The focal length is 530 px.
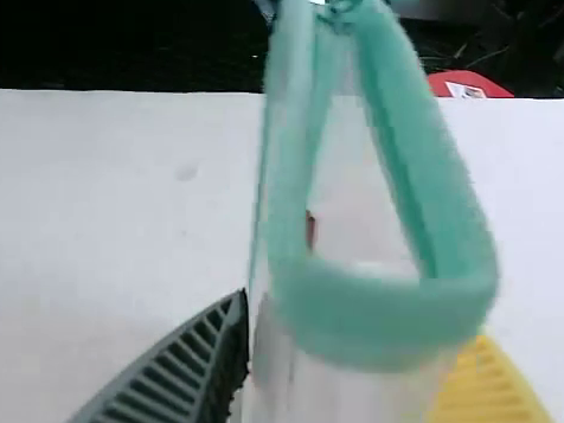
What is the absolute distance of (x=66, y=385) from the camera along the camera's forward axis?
25.5 centimetres

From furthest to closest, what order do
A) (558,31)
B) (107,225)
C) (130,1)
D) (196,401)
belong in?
1. (558,31)
2. (130,1)
3. (107,225)
4. (196,401)

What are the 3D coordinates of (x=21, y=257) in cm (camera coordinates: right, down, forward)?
(-14.7, 2.6, 30.6)

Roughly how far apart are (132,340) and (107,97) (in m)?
0.232

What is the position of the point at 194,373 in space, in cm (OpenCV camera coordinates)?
(-1.7, 3.1, 10.1)

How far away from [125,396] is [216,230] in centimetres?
25.8

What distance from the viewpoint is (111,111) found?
0.423 metres

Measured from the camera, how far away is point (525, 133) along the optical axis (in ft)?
1.757

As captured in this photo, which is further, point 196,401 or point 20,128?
point 20,128

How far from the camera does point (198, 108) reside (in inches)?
17.61

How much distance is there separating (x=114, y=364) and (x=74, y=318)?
36 mm

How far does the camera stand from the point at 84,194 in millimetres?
352

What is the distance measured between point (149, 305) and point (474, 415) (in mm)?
231

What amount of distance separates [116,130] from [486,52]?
2.209 meters

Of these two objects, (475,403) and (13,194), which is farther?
(13,194)

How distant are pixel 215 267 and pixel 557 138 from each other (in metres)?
0.403

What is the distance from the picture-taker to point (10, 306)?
282mm

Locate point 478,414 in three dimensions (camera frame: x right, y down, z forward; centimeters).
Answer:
(3.4, 3.5, 9.3)

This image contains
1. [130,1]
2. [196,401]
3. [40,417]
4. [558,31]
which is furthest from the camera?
[558,31]

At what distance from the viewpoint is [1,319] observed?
0.275 metres

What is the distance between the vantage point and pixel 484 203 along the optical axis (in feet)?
1.429

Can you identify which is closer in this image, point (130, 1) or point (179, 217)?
point (179, 217)

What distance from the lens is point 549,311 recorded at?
359 millimetres
